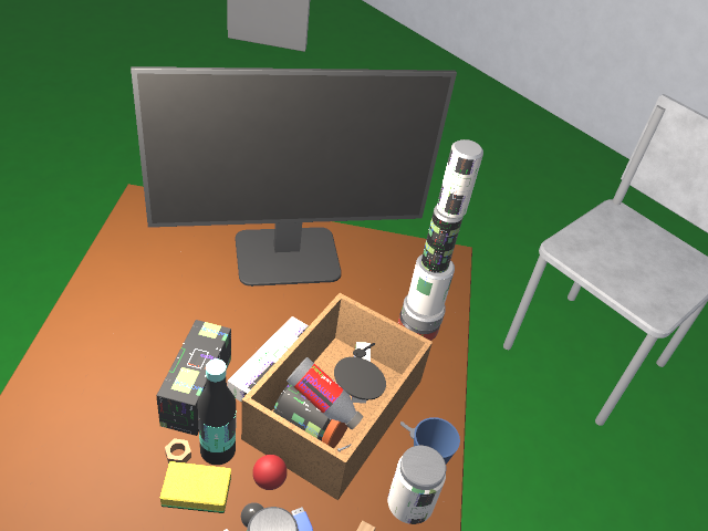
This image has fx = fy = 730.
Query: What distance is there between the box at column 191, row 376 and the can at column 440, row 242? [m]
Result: 0.49
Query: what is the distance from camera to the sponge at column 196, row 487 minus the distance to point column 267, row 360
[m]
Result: -0.18
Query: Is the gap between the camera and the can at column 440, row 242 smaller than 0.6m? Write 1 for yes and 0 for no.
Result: 0
